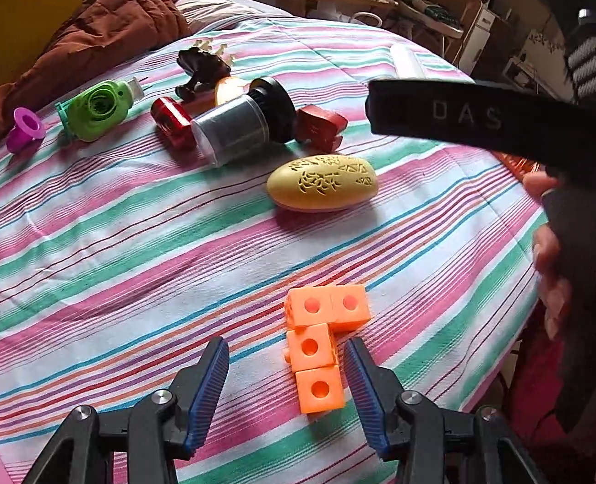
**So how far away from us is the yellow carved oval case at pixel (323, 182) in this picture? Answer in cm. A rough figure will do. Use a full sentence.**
The yellow carved oval case at pixel (323, 182) sits 17 centimetres from the camera.

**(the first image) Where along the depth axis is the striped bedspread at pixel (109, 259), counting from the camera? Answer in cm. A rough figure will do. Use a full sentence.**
The picture puts the striped bedspread at pixel (109, 259) at a depth of 15 centimetres.

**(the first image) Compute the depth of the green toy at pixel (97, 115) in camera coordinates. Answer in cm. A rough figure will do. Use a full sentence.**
The green toy at pixel (97, 115) appears at a camera distance of 18 centimetres.

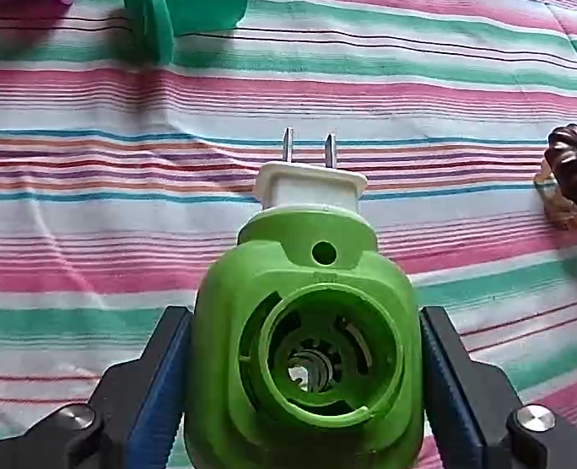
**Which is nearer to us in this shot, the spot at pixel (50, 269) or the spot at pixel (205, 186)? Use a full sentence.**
When the spot at pixel (50, 269) and the spot at pixel (205, 186) are compared by distance to the camera, the closer is the spot at pixel (50, 269).

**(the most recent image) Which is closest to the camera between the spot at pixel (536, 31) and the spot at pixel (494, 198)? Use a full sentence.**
Of the spot at pixel (494, 198) and the spot at pixel (536, 31), the one nearer the lens is the spot at pixel (494, 198).

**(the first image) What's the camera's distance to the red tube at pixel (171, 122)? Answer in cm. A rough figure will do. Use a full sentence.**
The depth of the red tube at pixel (171, 122) is 20 centimetres.

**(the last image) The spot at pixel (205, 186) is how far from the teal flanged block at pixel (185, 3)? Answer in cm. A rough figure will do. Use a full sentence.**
The actual distance between the teal flanged block at pixel (185, 3) and the spot at pixel (205, 186) is close to 9 centimetres.

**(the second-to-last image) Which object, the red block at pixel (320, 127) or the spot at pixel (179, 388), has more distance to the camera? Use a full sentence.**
From the camera's viewpoint, the farther of the red block at pixel (320, 127) and the spot at pixel (179, 388) is the red block at pixel (320, 127).

